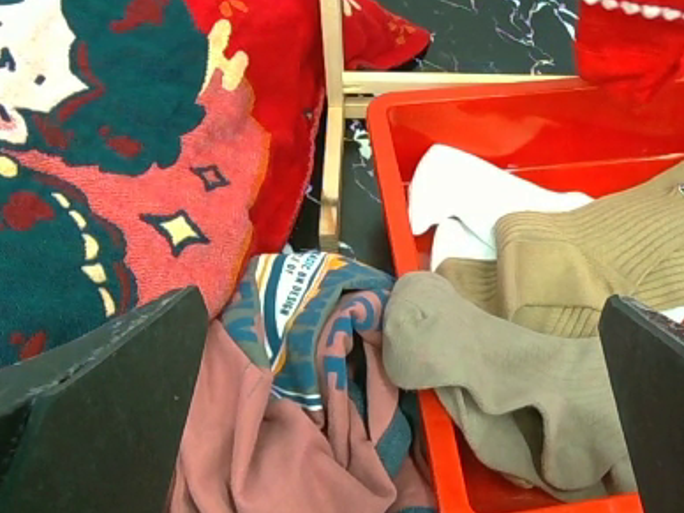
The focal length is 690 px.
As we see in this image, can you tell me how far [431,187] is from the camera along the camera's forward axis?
0.470m

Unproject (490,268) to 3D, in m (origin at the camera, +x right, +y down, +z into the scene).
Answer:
(0.100, 0.008, 0.452)

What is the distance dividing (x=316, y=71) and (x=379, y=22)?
97 mm

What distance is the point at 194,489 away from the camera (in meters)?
0.304

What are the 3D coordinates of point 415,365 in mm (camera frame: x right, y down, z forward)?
(35, 51, 322)

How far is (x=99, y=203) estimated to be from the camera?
346mm

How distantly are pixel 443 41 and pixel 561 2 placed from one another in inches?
5.33

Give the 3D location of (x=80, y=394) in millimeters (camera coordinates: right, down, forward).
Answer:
(-35, 18, 97)

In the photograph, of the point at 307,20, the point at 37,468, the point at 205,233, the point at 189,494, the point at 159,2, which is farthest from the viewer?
the point at 307,20

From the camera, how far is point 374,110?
452 millimetres

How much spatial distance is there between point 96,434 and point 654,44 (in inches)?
13.95

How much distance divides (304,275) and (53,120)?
0.503 ft

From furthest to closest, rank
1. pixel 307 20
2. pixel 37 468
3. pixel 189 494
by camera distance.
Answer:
pixel 307 20, pixel 189 494, pixel 37 468

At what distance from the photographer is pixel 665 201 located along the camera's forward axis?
0.472 metres

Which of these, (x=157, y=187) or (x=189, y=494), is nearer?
(x=189, y=494)

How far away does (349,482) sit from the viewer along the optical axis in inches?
12.01

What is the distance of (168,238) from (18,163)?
0.076 meters

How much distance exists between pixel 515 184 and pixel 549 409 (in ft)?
0.633

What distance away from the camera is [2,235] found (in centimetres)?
31.0

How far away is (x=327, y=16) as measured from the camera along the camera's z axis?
18.37 inches

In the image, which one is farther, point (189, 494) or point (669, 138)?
point (669, 138)

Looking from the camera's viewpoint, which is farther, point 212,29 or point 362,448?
point 212,29

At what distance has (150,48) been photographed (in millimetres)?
414
